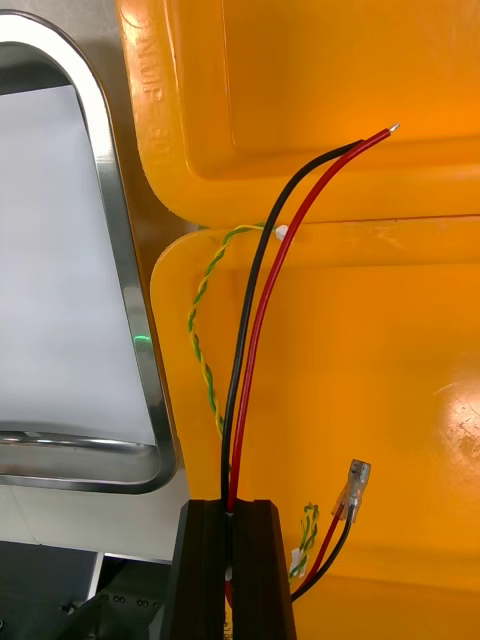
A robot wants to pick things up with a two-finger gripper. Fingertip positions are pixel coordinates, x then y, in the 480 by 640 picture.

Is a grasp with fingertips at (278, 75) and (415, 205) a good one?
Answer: No

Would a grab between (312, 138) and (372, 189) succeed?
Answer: No

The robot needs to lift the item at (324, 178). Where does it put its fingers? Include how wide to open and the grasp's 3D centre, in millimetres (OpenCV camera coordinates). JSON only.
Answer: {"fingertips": [[254, 165], [337, 228]], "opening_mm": 33, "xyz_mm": [20, -38, 123]}

